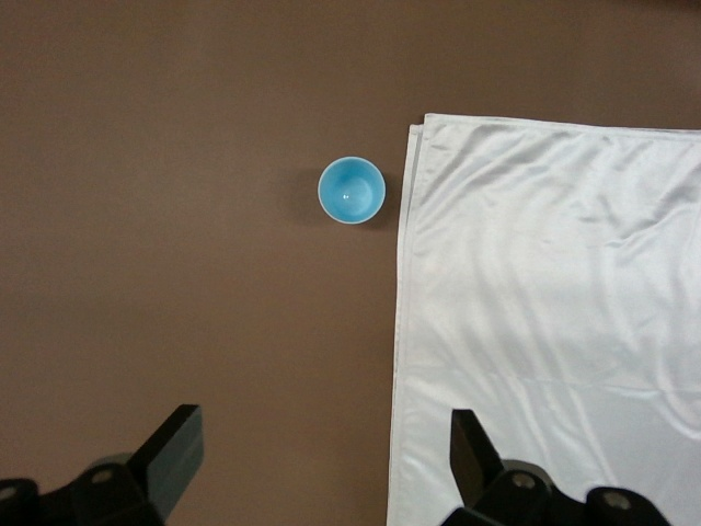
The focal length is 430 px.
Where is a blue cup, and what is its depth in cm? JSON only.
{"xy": [352, 183], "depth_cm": 55.4}
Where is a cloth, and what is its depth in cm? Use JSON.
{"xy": [549, 256], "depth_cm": 56.7}
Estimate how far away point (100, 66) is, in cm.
56.1
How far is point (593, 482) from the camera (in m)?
0.591
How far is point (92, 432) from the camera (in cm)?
59.9
